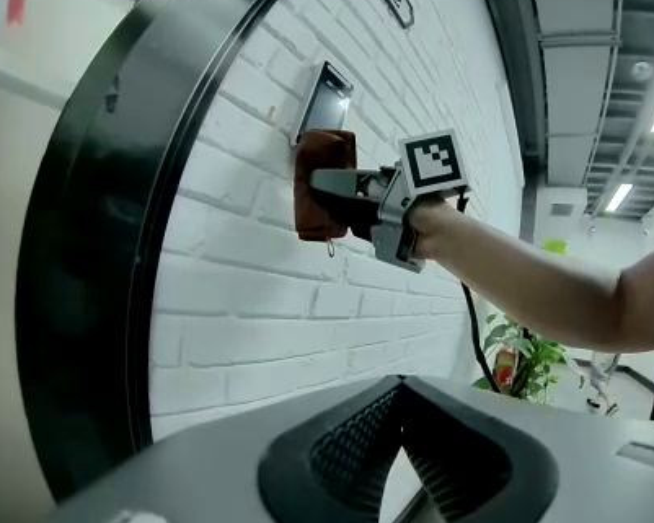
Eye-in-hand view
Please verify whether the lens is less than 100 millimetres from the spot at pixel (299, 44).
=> no
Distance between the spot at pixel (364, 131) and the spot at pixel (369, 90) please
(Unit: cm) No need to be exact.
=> 9 centimetres or so.
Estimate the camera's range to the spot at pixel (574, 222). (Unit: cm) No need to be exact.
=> Estimated at 277 centimetres.
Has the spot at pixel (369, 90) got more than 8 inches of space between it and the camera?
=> yes
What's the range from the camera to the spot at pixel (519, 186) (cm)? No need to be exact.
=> I'd say 253 centimetres.
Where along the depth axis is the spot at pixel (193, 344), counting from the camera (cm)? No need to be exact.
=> 29 centimetres, roughly.
